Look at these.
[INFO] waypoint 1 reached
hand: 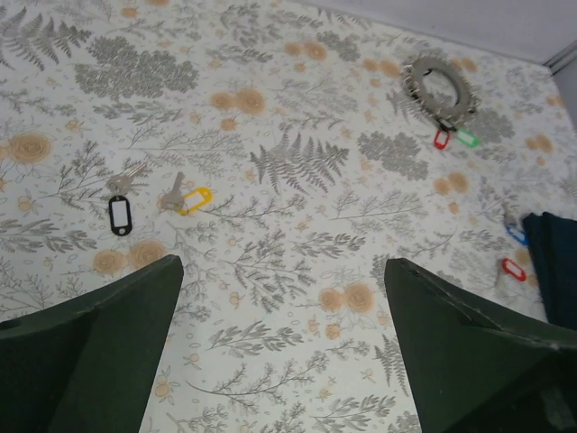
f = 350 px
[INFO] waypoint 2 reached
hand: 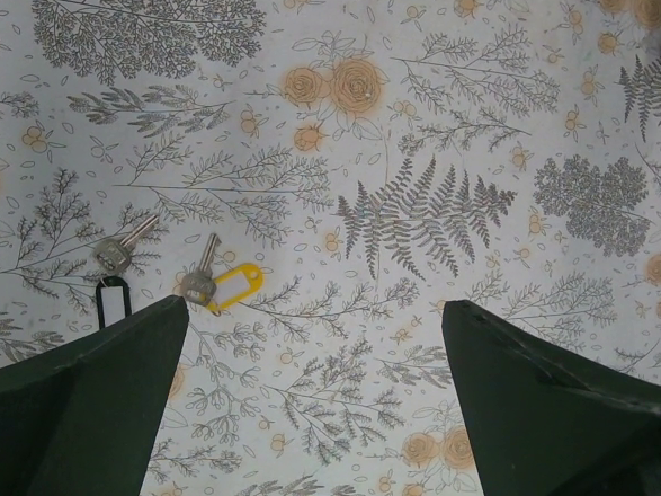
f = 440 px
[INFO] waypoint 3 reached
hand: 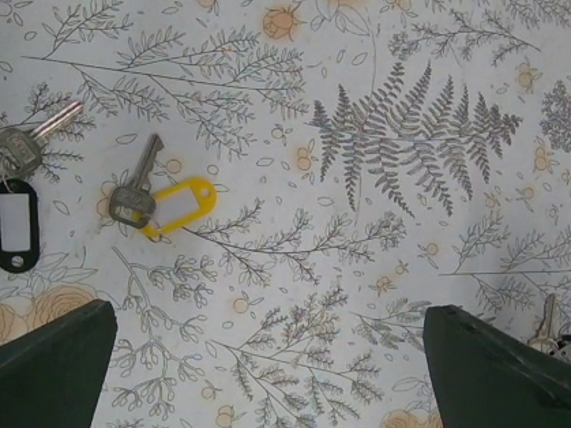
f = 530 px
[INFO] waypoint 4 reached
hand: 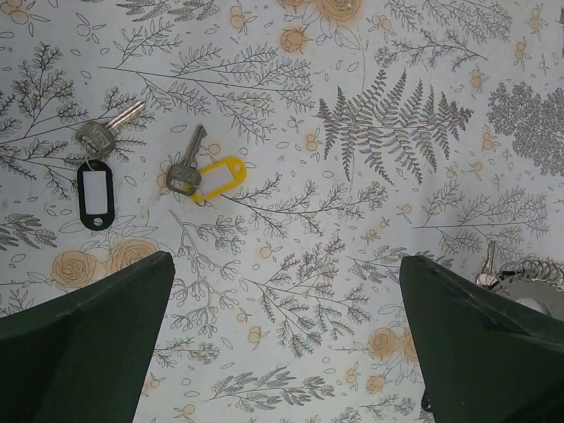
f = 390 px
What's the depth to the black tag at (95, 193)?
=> 27 centimetres.
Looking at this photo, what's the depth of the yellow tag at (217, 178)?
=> 29 centimetres.
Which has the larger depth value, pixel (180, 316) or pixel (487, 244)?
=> Pixel (487, 244).
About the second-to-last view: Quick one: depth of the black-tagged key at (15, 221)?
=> 27 centimetres.
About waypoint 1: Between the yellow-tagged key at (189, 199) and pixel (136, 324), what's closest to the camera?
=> Pixel (136, 324).
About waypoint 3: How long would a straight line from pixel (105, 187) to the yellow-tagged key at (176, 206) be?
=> 4 centimetres.
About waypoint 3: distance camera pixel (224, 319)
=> 31 centimetres.
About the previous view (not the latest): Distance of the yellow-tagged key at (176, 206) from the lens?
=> 30 centimetres.
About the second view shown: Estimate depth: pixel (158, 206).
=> 31 centimetres.
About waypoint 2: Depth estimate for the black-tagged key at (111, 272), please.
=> 30 centimetres.
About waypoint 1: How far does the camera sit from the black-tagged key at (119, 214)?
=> 39 centimetres.
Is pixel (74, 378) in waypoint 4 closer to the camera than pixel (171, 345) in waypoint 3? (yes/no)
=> Yes.
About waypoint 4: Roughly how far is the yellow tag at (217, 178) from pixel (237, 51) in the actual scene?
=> 10 centimetres.
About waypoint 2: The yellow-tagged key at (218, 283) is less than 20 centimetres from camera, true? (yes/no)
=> No.
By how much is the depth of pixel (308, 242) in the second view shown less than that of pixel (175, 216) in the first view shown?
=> 8 centimetres.
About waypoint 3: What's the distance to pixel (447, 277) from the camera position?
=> 36 centimetres.
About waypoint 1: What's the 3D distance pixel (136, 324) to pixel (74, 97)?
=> 43 centimetres.
